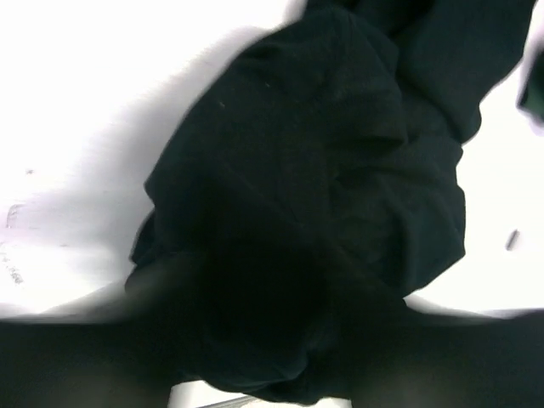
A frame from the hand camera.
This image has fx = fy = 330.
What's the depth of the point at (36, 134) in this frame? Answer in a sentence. The depth is 152mm.
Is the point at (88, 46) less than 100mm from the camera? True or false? False
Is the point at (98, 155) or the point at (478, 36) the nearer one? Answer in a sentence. The point at (98, 155) is the nearer one.
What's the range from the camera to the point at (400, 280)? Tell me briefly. Somewhere near 179mm.
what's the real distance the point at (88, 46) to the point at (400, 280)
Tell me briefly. Close to 194mm.
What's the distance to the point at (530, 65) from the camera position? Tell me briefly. Roughly 323mm.
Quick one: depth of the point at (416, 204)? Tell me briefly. Around 174mm.
